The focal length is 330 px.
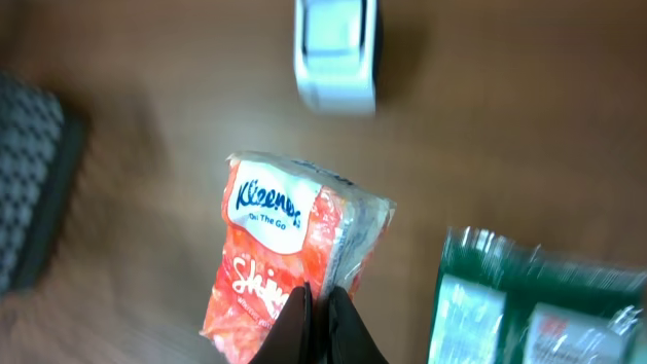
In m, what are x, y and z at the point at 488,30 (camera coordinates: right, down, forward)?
(0.185, -0.171, 0.374)

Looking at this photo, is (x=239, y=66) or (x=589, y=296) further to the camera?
(x=239, y=66)

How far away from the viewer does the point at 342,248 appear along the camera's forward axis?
0.290ft

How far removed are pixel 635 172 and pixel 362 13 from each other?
297mm

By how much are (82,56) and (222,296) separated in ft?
2.354

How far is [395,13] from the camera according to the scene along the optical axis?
0.417m

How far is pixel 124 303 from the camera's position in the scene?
0.477 meters

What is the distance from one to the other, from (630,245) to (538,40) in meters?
0.219

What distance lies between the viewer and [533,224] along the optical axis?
32.4 cm

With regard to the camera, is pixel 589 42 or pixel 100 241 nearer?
pixel 589 42

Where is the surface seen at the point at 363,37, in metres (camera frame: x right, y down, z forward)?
(0.042, -0.150, 0.345)

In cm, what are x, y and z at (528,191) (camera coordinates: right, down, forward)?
(20.3, 1.0, 33.1)

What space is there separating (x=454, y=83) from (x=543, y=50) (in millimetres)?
93

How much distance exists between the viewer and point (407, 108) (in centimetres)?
38.9

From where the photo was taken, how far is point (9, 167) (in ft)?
1.564

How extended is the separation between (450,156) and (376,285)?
0.161 m

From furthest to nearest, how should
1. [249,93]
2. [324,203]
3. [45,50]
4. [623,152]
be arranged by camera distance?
[45,50]
[249,93]
[623,152]
[324,203]

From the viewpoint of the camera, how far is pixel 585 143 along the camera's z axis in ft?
1.057

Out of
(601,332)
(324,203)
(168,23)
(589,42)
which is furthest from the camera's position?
(168,23)

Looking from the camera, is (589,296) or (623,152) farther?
(623,152)

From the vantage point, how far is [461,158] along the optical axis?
14.11 inches

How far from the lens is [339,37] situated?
0.353m

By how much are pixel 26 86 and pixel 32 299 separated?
34.6 centimetres
